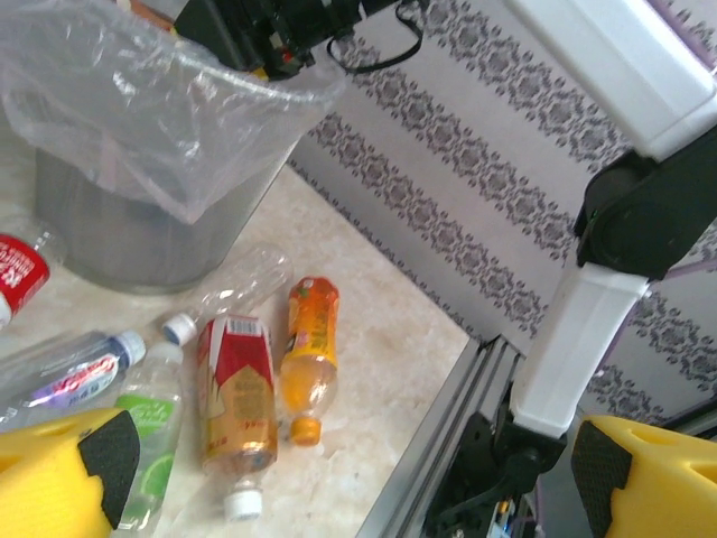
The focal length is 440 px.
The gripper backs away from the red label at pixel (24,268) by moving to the right.
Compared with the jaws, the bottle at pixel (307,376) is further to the left in the image.
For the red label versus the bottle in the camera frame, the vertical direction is up.
